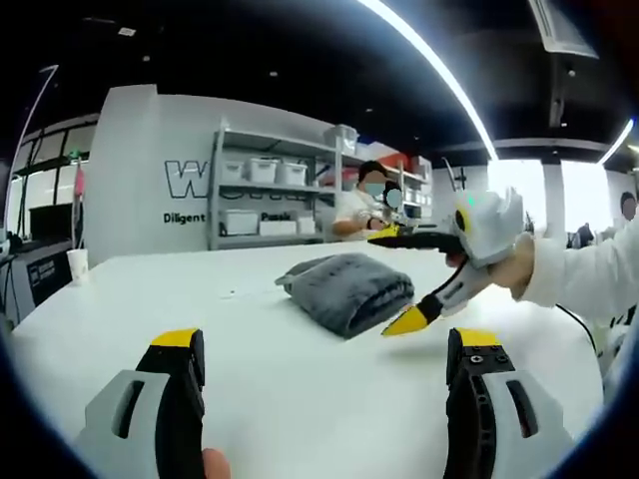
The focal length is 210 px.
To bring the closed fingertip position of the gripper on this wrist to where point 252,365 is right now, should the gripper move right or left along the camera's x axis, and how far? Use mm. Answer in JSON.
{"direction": "left", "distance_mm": 69}

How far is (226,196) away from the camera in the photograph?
2.436 metres

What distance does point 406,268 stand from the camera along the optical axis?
615mm

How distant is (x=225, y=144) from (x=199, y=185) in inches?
23.27

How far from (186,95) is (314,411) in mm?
3241

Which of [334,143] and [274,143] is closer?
[274,143]

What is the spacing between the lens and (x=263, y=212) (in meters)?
2.776

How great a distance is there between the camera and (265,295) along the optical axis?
384 mm

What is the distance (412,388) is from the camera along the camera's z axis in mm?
140

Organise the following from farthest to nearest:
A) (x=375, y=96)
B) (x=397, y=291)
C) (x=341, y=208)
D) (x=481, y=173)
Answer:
(x=481, y=173) → (x=375, y=96) → (x=341, y=208) → (x=397, y=291)

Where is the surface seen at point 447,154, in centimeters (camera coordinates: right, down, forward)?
(322.2, -219.2, 450.3)

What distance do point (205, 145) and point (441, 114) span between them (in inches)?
147.22

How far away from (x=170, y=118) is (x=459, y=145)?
563.2 centimetres

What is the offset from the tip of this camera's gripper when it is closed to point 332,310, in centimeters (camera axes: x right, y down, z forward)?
(1.4, 4.2, 13.6)

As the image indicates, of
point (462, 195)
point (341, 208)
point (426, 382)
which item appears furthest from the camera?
point (341, 208)

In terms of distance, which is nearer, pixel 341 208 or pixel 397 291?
pixel 397 291

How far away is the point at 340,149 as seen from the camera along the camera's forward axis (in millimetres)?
2636

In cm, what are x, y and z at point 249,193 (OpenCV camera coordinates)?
(-98.1, -59.8, 262.5)

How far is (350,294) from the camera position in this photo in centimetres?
27.1

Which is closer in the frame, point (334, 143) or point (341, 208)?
point (341, 208)

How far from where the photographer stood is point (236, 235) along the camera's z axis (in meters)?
2.191

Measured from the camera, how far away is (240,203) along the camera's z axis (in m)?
2.566

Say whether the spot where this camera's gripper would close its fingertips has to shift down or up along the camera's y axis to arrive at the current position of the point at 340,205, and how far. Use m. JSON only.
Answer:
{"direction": "up", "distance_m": 0.335}

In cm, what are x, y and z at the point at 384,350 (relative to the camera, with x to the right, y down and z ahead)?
(6.9, 12.6, 20.8)

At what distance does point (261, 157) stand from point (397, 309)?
2801 mm

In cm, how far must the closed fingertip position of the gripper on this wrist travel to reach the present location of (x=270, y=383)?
9.6

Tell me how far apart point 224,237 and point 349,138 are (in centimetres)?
218.7
